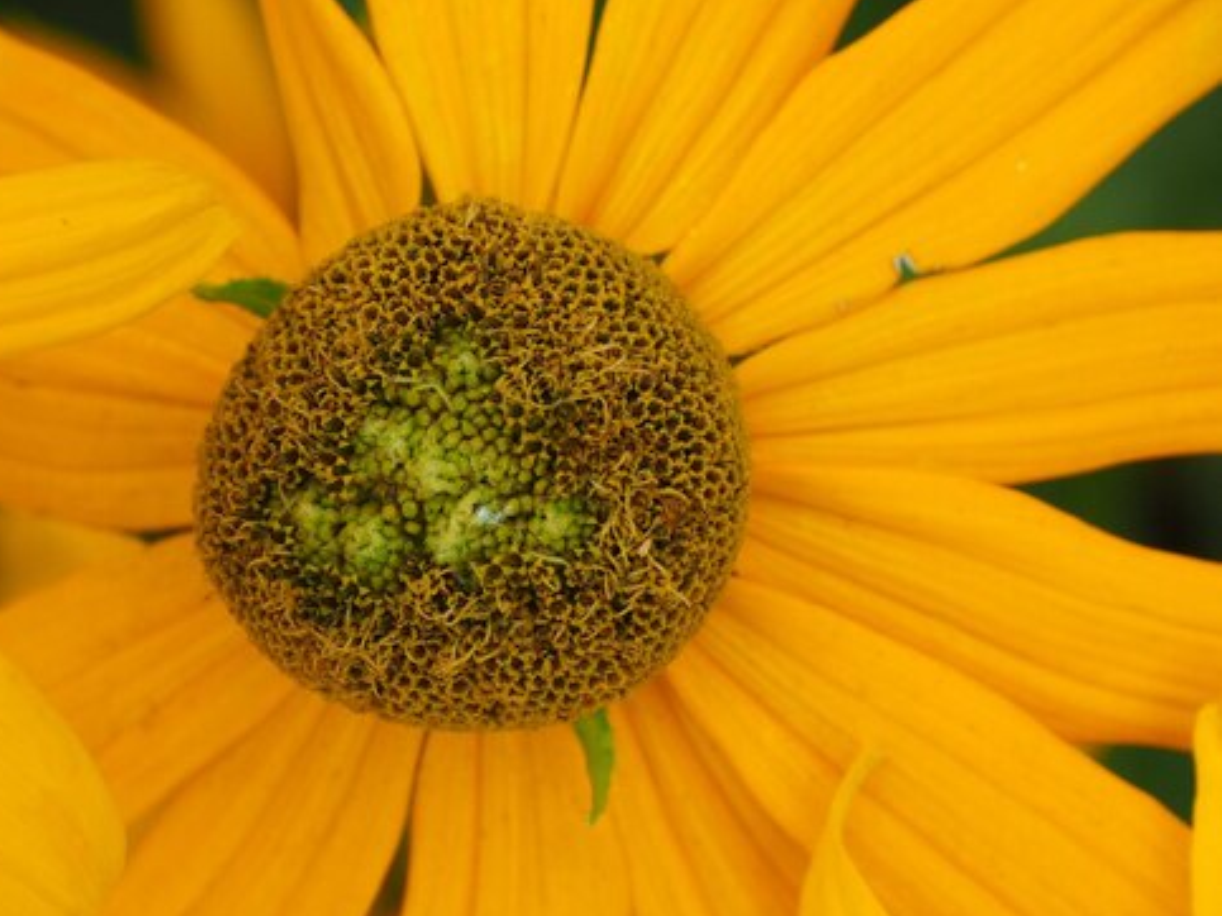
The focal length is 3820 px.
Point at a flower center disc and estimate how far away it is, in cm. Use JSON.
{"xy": [476, 474], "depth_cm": 13.5}
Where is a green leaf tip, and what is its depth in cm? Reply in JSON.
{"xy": [598, 757], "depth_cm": 14.4}
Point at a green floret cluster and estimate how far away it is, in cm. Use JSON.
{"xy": [438, 482], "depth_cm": 13.5}
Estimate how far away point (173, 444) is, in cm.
15.3
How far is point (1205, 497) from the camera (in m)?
0.172
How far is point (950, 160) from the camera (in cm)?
14.6
